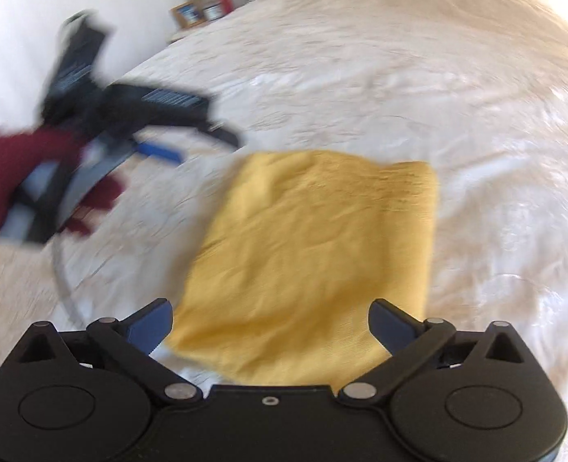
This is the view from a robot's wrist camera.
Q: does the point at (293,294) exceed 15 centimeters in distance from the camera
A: Yes
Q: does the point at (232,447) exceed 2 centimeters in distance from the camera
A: Yes
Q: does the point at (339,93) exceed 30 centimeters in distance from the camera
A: Yes
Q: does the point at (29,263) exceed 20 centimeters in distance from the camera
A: Yes
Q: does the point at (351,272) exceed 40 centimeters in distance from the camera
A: No
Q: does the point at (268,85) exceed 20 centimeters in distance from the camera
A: Yes
